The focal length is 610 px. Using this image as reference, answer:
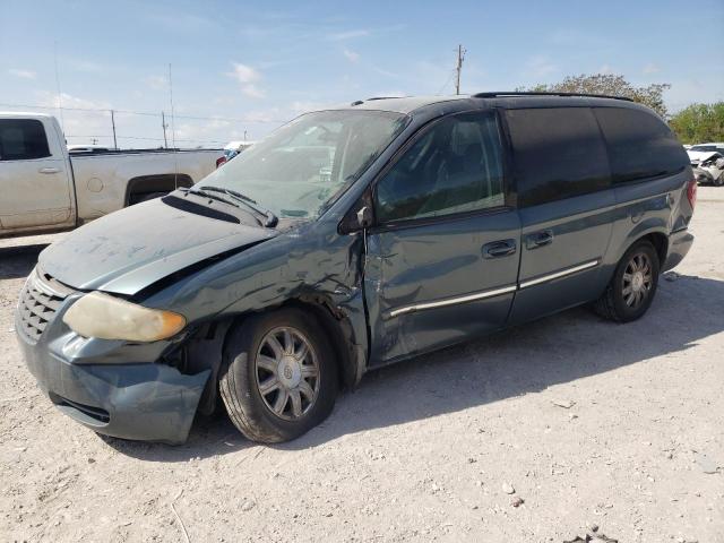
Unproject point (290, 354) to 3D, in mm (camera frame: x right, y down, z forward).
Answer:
(-381, 441, 3238)

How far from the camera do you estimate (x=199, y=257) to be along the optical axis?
2973mm

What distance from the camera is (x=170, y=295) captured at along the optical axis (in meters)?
2.83

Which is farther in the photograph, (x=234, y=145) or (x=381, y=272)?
(x=234, y=145)

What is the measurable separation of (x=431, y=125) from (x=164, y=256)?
5.83 feet

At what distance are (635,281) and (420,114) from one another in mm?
2616

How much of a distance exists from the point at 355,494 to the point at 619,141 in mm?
3553

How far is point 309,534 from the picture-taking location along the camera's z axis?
2533mm

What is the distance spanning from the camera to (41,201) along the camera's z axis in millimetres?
7688

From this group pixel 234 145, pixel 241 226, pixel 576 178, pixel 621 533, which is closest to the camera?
pixel 621 533

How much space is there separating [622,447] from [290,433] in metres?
1.77

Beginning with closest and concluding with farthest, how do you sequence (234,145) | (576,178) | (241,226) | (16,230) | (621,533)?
(621,533) → (241,226) → (576,178) → (16,230) → (234,145)

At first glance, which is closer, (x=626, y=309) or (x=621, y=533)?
(x=621, y=533)

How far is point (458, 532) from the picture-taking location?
256 cm

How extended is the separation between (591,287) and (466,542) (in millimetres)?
2782

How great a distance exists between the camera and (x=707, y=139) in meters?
44.0

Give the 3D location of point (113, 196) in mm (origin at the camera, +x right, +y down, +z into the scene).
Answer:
(-3324, -1007, 8172)

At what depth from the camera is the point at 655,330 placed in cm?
509

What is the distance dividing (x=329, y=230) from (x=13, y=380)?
7.74 ft

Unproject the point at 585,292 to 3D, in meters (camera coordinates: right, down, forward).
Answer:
(1.72, 0.16, 4.70)

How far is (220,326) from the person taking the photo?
3.03 m

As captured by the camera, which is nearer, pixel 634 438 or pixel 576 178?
pixel 634 438

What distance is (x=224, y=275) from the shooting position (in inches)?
116
